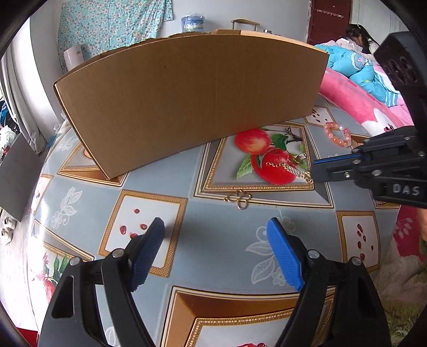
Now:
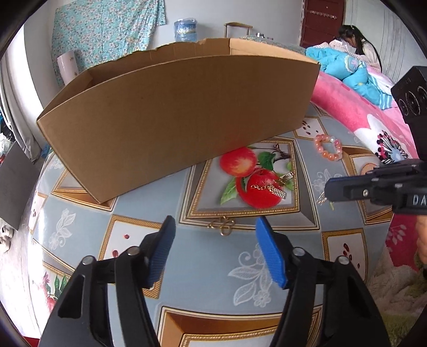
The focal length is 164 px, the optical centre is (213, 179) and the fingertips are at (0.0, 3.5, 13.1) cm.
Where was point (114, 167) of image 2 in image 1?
[128, 139]
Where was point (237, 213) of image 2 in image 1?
[253, 187]
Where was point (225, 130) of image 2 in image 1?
[240, 109]
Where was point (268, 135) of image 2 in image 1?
[280, 119]
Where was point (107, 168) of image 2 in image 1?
[120, 139]
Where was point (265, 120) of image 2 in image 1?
[277, 102]
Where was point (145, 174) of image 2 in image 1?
[159, 149]
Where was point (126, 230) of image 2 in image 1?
[136, 204]
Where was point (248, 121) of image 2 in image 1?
[262, 102]
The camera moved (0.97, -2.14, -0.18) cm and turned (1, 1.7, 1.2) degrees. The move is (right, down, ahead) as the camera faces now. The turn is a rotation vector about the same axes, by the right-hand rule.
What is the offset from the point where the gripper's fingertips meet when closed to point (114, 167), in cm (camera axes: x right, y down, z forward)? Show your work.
Match in image 1: (128, 139)
Lens distortion: too large to triangulate
Estimated depth ≈ 12.6 cm
Right of the camera ≈ -8.8 cm
Down from the camera ≈ -1.1 cm
Offset = (right, down, depth) − fingertips = (-8.8, -1.1, 12.6) − (0.0, 3.5, 13.1) = (-8.8, -4.6, -0.5) cm
Would the fingertips close on that exact spot? no
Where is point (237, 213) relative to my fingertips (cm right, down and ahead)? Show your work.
Match in image 1: (253, 187)
Lens distortion: small
With the camera's turn undone = (253, 187) rotated by (-1, -1.7, -1.2) degrees = (248, 189)
Shift in y = 189 − 213 = -24 px
Pixels from centre = 189 − 179 = 10 px
Depth = (focal length × move down − pixels from centre × move ahead) / shift = (164 × (-2.14) − 10 × (-0.18)) / (-24) = (-350.96 − (-1.8)) / (-24) = -349.16 / (-24) = 14.5 cm
Right of the camera = (x − centre x) × depth / focal length = (237 − 213) × 14.5 / 164 = 2.1 cm
Down from the camera = (y − centre y) × depth / focal length = (213 − 179) × 14.5 / 164 = 3.0 cm
Offset = (right, down, depth) − fingertips = (2.1, 3.0, 14.5) − (0.0, 3.5, 13.1) = (2.1, -0.5, 1.4) cm
Would the fingertips close on that exact spot? maybe
